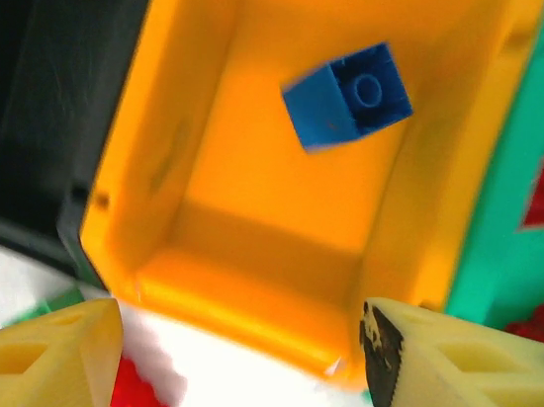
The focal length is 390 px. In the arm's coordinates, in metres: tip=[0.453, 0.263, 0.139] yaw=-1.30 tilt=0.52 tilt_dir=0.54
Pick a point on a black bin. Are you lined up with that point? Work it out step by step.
Black bin: pixel (2, 83)
Spot straight below the gripper: (270, 248)
Offset right in the image ≈ -0.154 m
Offset up in the image ≈ 0.093 m
Image right, in the arm's axes = (cos(yaw), sin(yaw)) = (cos(-1.30), sin(-1.30)) = (0.267, -0.964)
Image up, in the arm's axes = (-sin(yaw), cos(yaw)) = (0.964, 0.267)
Move = offset right × image right + offset up × image up = -0.154 × (0.267, -0.964) + 0.093 × (0.964, 0.267) = (0.049, 0.173) m
New position = tip + move = (0.453, 0.263) + (0.049, 0.173) = (0.502, 0.436) m
Distance to move = √(0.049² + 0.173²) = 0.180 m
Lined up (within 0.02 m)? 0.180 ≥ 0.02, so no
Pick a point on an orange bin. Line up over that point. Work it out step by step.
Orange bin: pixel (219, 229)
Spot straight below the gripper: (270, 248)
Offset right in the image ≈ -0.026 m
Offset up in the image ≈ 0.009 m
Image right, in the arm's axes = (cos(yaw), sin(yaw)) = (cos(-1.30), sin(-1.30)) = (0.267, -0.964)
Image up, in the arm's axes = (-sin(yaw), cos(yaw)) = (0.964, 0.267)
Move = offset right × image right + offset up × image up = -0.026 × (0.267, -0.964) + 0.009 × (0.964, 0.267) = (0.002, 0.027) m
New position = tip + move = (0.453, 0.263) + (0.002, 0.027) = (0.455, 0.290) m
Distance to move = √(0.002² + 0.027²) = 0.027 m
Already lined up (within 0.02 m)? 0.027 ≥ 0.02, so no
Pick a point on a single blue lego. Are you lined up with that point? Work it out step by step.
Single blue lego: pixel (346, 96)
Spot straight below the gripper: (270, 248)
Offset right in the image ≈ 0.034 m
Offset up in the image ≈ 0.066 m
Image right, in the arm's axes = (cos(yaw), sin(yaw)) = (cos(-1.30), sin(-1.30)) = (0.267, -0.964)
Image up, in the arm's axes = (-sin(yaw), cos(yaw)) = (0.964, 0.267)
Move = offset right × image right + offset up × image up = 0.034 × (0.267, -0.964) + 0.066 × (0.964, 0.267) = (0.073, -0.015) m
New position = tip + move = (0.453, 0.263) + (0.073, -0.015) = (0.526, 0.248) m
Distance to move = √(0.073² + (-0.015)²) = 0.075 m
Lined up (within 0.02 m)? 0.075 ≥ 0.02, so no
